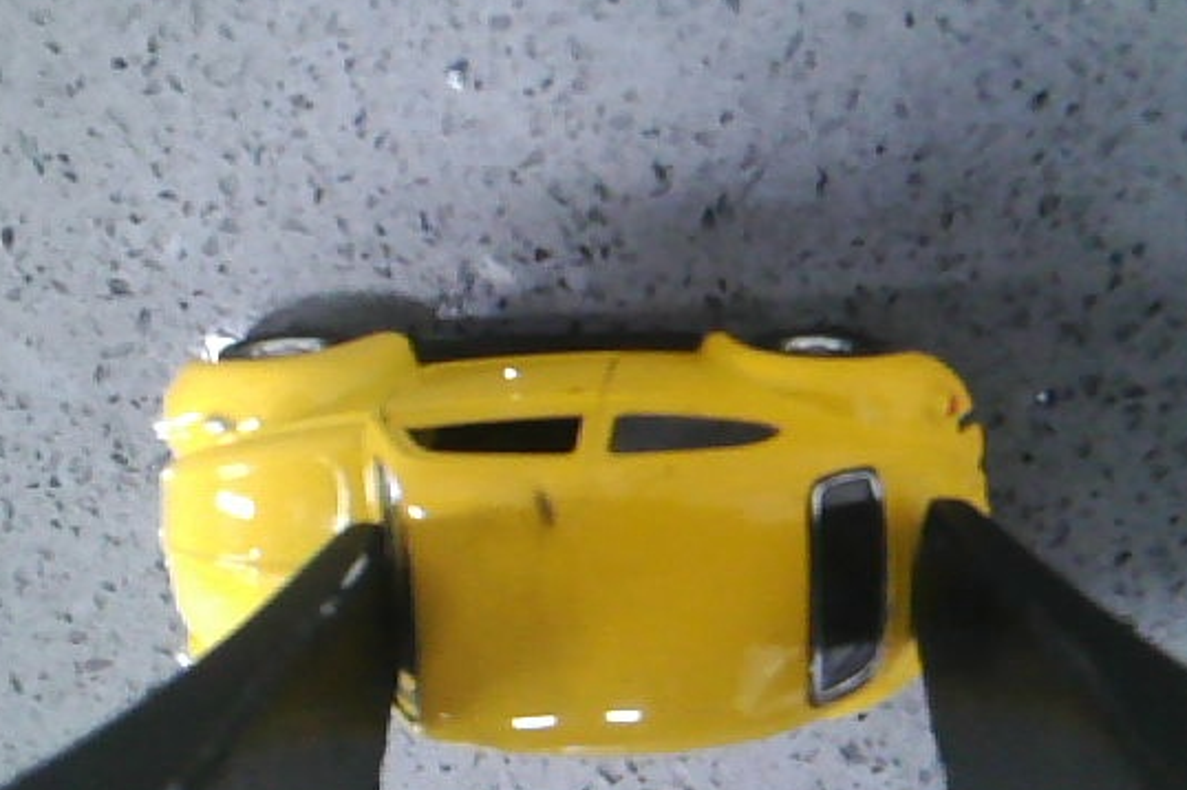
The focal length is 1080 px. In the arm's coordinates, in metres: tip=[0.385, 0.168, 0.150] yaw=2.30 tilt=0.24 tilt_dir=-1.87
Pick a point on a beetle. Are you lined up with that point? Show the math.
Beetle: pixel (576, 546)
Spot straight below the gripper: (676, 597)
Offset right in the picture ≈ -0.010 m
Offset up in the picture ≈ 0.007 m
Picture right, in the arm's axes = (cos(yaw), sin(yaw)) = (cos(2.30), sin(2.30)) = (-0.666, 0.746)
Picture up, in the arm's axes = (-sin(yaw), cos(yaw)) = (-0.746, -0.666)
Move = offset right × picture right + offset up × picture up = -0.010 × (-0.666, 0.746) + 0.007 × (-0.746, -0.666) = (0.001, -0.012) m
New position = tip + move = (0.385, 0.168) + (0.001, -0.012) = (0.386, 0.156) m
Length of the move = √(0.001² + (-0.012)²) = 0.012 m
Lined up (within 0.02 m)? 0.012 < 0.02, so yes
